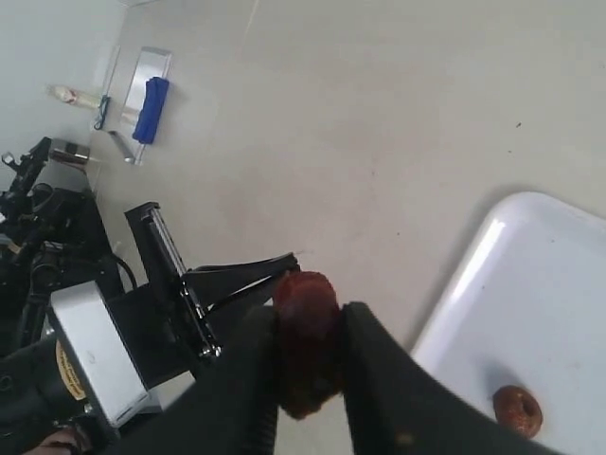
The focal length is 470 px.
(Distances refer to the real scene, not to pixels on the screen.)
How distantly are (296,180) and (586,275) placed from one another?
13.53 inches

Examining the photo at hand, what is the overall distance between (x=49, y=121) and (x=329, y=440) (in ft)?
5.954

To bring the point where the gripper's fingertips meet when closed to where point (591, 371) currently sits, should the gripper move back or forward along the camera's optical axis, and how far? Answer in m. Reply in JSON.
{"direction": "forward", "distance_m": 0.139}

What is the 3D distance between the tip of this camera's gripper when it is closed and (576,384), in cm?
21.9

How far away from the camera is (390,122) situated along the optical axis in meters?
0.448

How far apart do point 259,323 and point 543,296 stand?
0.245 metres

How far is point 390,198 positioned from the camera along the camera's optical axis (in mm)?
423

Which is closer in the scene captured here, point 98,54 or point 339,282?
point 339,282

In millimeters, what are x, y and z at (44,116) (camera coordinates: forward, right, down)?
(1813, -986, -358)

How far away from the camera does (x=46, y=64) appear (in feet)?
5.732

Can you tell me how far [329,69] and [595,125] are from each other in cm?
32.4

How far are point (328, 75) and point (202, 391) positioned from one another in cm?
51.7

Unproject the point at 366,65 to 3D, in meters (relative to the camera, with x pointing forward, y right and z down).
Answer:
(0.499, 0.070, -0.153)

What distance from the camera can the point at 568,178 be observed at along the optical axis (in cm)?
29.7

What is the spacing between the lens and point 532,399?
0.271 metres

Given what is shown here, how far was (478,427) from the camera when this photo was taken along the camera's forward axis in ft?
0.215

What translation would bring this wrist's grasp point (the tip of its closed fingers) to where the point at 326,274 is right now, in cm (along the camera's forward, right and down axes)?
(35.4, 2.4, 3.3)

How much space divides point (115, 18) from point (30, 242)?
1.085 metres

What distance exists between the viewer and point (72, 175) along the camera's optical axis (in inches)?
74.31

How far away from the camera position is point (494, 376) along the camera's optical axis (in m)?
0.302

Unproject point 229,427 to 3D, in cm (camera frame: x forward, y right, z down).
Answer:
(6.8, -1.0, 3.1)

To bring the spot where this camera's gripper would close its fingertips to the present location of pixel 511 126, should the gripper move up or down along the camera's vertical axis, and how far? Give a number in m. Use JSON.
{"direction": "up", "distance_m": 0.093}

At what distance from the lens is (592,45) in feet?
0.997

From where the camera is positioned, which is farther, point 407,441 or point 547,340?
point 547,340

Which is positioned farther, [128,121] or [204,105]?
[128,121]

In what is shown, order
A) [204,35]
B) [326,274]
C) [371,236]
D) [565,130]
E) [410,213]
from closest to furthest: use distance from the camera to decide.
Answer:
[565,130], [410,213], [371,236], [326,274], [204,35]

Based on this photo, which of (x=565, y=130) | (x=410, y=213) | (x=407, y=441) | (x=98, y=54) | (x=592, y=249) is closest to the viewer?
(x=407, y=441)
